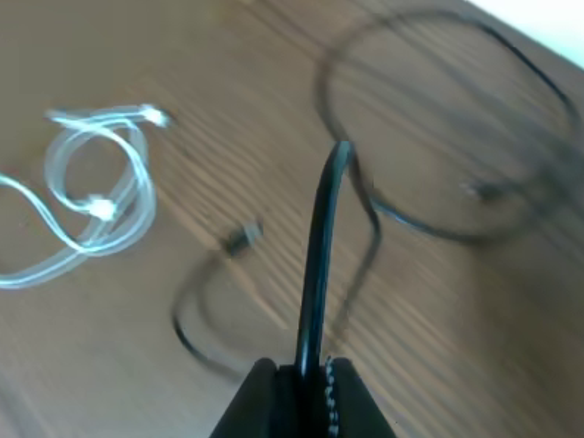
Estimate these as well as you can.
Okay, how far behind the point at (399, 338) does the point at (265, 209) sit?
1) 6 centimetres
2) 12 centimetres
1
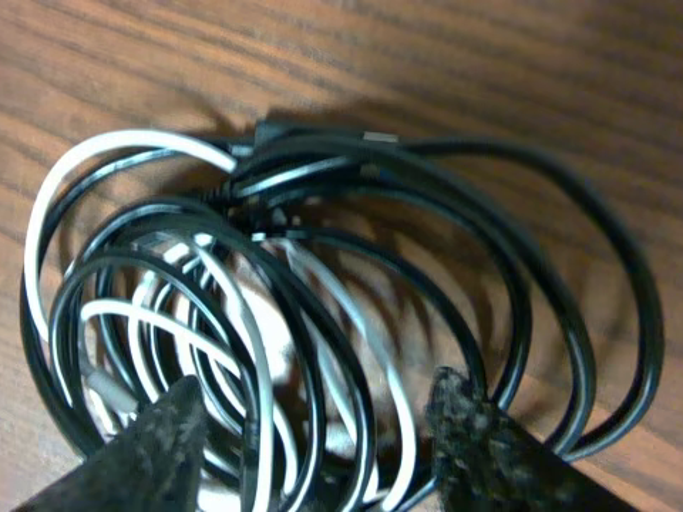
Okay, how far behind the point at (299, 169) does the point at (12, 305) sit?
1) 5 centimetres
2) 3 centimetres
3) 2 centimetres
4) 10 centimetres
2
